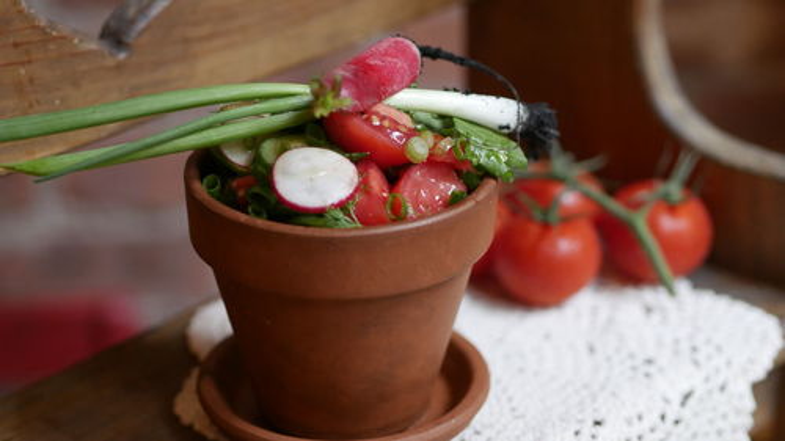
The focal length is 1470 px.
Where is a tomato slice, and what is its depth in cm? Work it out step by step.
Pixel: (369, 135)
Opposite edges: (324, 121), (404, 146)
Span in pixels = √((404 - 324)² + (146 - 121)²) = 84 px
Physical span ≈ 2.8 cm
Depth = focal length × physical span / span in pixels = 1470 × 2.8 / 84 = 49.0 cm
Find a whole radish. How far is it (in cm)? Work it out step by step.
Pixel: (369, 77)
Opposite edges: (314, 105), (418, 51)
Span in pixels = √((418 - 314)² + (105 - 51)²) = 117 px
Physical span ≈ 3.9 cm
Depth = focal length × physical span / span in pixels = 1470 × 3.9 / 117 = 49.0 cm
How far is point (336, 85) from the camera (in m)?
0.479
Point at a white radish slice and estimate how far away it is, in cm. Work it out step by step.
Pixel: (314, 179)
Opposite edges: (273, 178), (358, 181)
Span in pixels = √((358 - 273)² + (181 - 178)²) = 85 px
Physical span ≈ 2.7 cm
Depth = focal length × physical span / span in pixels = 1470 × 2.7 / 85 = 46.7 cm
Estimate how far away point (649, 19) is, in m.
0.722
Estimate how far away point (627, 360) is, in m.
0.611
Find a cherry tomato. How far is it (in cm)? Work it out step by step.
Pixel: (666, 229)
Opposite edges: (602, 234), (711, 231)
Span in pixels = √((711 - 602)² + (234 - 231)²) = 109 px
Physical span ≈ 5.1 cm
Depth = focal length × physical span / span in pixels = 1470 × 5.1 / 109 = 68.8 cm
